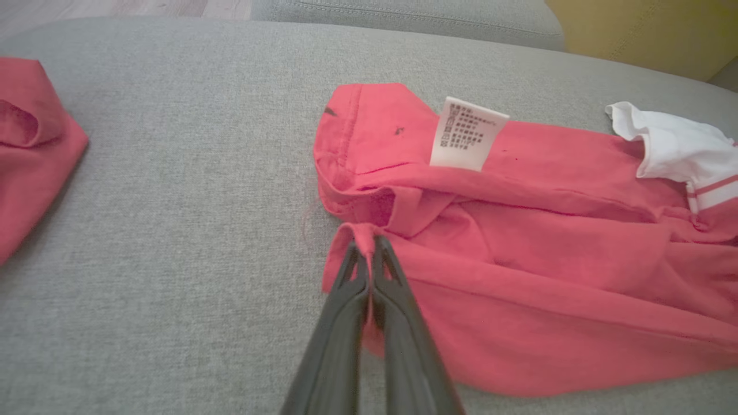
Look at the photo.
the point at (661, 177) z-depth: 18.2 cm
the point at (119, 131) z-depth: 16.3 cm
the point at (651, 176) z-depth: 18.1 cm
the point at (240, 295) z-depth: 12.3 cm
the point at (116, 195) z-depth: 14.0 cm
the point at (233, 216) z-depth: 14.1 cm
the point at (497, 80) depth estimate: 24.9 cm
